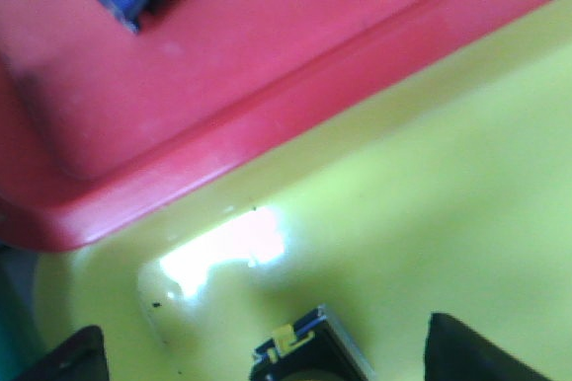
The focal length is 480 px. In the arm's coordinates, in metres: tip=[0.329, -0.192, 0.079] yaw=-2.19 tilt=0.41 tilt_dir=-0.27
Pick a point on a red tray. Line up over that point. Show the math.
Red tray: at (85, 123)
Spot straight below the gripper: (286, 328)
Offset right in the image ≈ -0.076 m
Offset up in the image ≈ 0.074 m
Image right, in the arm's axes = (cos(yaw), sin(yaw)) = (cos(-2.19), sin(-2.19)) = (-0.580, -0.814)
Image up, in the arm's axes = (-sin(yaw), cos(yaw)) = (0.814, -0.580)
Move = offset right · image right + offset up · image up = -0.076 · (-0.580, -0.814) + 0.074 · (0.814, -0.580) = (0.104, 0.019) m
Goal = tip + move = (0.329, -0.192) + (0.104, 0.019) = (0.433, -0.173) m
Length of the move = √(0.104² + 0.019²) = 0.106 m
Lined up to begin with (within 0.02 m)? 0.106 ≥ 0.02, so no
